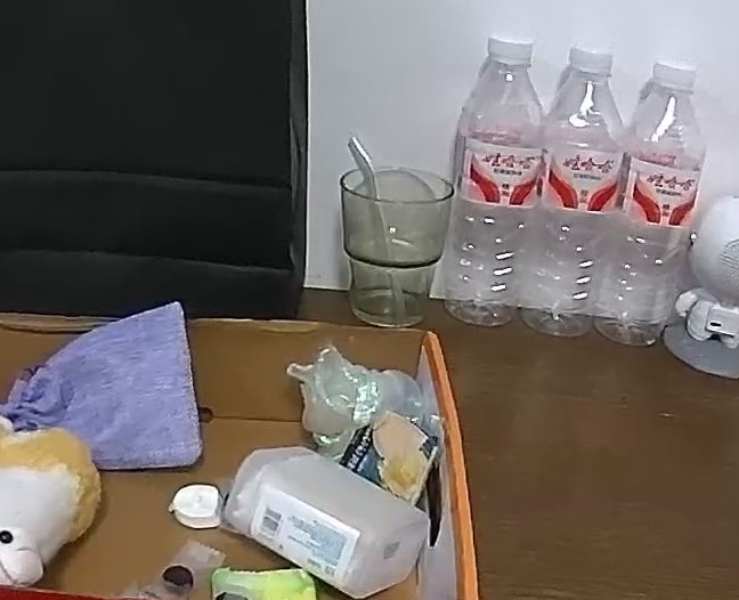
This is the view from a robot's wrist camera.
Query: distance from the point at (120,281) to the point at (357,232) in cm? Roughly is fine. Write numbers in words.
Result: Eighteen centimetres
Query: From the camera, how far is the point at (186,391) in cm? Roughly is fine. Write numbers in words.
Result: Forty-eight centimetres
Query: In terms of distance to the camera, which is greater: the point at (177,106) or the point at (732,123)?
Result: The point at (732,123)
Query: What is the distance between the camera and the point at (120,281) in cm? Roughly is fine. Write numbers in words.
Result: Sixty-two centimetres
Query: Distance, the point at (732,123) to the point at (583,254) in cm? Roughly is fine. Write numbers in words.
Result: Eighteen centimetres
